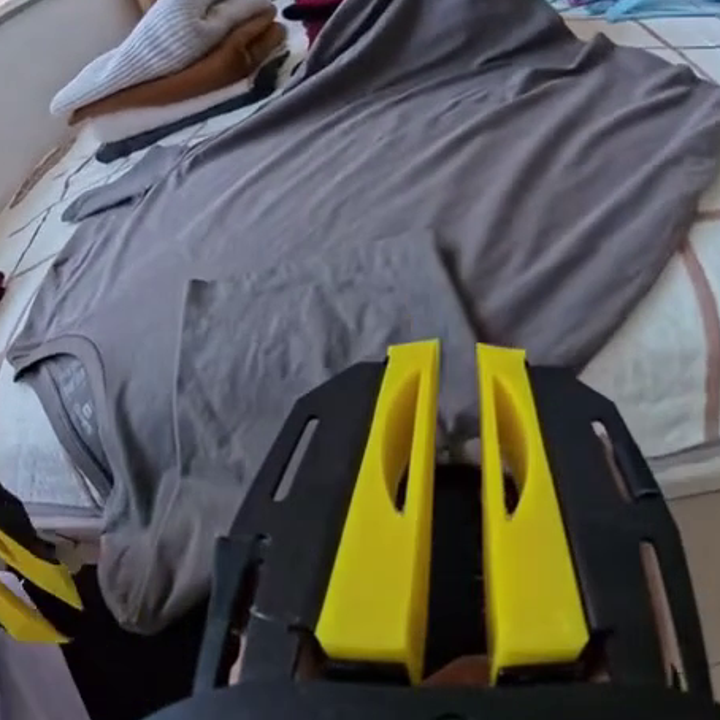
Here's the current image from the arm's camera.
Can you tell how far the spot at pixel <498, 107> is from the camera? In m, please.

Roughly 0.443 m.

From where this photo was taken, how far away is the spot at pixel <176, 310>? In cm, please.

Roughly 41.5 cm.

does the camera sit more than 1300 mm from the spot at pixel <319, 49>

Nope.

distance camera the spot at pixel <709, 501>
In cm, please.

Roughly 65.4 cm.

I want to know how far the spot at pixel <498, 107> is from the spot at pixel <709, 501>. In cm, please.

Roughly 79.9 cm.

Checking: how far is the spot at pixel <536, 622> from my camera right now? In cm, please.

Roughly 5.4 cm.

